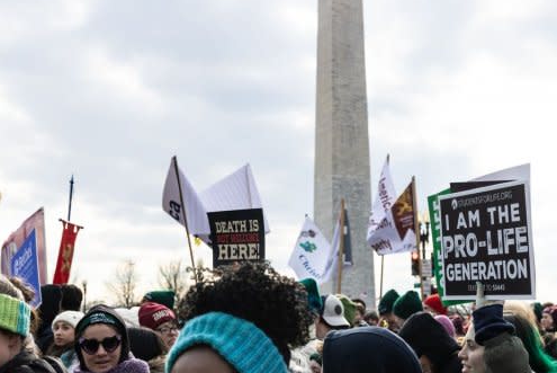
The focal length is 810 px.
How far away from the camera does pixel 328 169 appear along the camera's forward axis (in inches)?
920

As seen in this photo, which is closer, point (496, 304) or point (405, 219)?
point (496, 304)

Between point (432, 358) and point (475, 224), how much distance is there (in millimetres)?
2078

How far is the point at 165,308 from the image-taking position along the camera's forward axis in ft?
20.2

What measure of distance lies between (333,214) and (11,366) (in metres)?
20.7

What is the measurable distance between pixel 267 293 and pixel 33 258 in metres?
7.51

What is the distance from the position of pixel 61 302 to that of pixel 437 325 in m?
4.07

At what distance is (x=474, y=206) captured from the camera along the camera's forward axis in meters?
6.20

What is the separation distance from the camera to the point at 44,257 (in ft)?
30.7

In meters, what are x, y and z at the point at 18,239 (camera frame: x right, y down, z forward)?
(-3.12, 0.64, 9.78)

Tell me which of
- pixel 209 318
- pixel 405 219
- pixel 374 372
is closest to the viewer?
pixel 209 318

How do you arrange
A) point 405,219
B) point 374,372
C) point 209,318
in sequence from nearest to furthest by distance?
point 209,318 → point 374,372 → point 405,219

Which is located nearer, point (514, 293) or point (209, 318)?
point (209, 318)

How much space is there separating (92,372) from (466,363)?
5.83ft

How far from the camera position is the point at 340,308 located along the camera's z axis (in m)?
5.87

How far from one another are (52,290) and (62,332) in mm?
2353

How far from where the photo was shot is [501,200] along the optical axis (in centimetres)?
595

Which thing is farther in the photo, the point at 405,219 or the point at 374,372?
the point at 405,219

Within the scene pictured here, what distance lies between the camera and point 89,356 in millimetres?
3914

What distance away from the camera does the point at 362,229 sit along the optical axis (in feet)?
78.2

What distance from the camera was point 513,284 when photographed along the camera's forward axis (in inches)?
225

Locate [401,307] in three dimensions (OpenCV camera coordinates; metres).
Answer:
(1.19, 1.16, 7.72)

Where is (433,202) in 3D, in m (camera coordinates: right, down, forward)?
(1.39, 0.14, 7.18)
